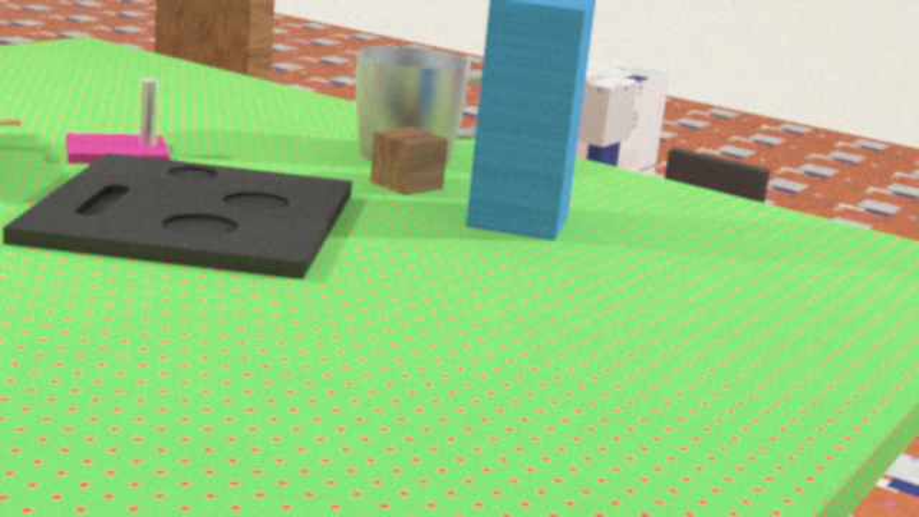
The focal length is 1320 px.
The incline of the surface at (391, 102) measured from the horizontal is 86°.
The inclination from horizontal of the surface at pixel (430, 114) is 85°.
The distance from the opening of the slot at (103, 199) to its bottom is 0.007 m.
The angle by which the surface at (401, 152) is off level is 90°.
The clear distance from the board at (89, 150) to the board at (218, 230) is 0.006 m.
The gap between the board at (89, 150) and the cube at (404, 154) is 0.151 m.
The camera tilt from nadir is 72°.
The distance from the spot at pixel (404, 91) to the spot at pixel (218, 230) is 0.249 m.
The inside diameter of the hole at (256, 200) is 0.044 m.
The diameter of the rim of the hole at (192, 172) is 0.035 m.
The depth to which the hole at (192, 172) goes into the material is 0.003 m.
